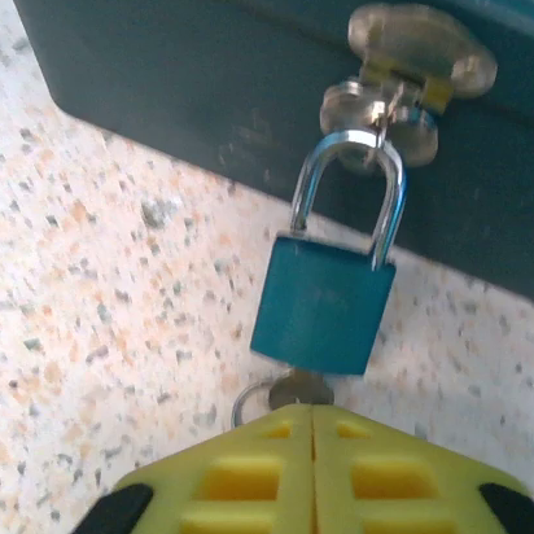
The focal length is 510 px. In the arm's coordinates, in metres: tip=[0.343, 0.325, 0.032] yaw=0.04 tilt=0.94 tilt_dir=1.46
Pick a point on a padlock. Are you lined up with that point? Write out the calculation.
Padlock: at (324, 289)
Spot straight below the gripper: (294, 441)
Offset right in the picture ≈ 0.001 m
Offset up in the picture ≈ 0.026 m
Picture right, in the arm's axes = (cos(yaw), sin(yaw)) = (cos(0.04), sin(0.04)) = (0.999, 0.040)
Picture up, in the arm's axes = (-sin(yaw), cos(yaw)) = (-0.040, 0.999)
Move = offset right × picture right + offset up × picture up = 0.001 × (0.999, 0.040) + 0.026 × (-0.040, 0.999) = (0.000, 0.026) m
Goal = tip + move = (0.343, 0.325) + (0.000, 0.026) = (0.343, 0.351) m
Distance to move = √(0.000² + 0.026²) = 0.026 m
Lined up (within 0.02 m)? 0.026 ≥ 0.02, so no
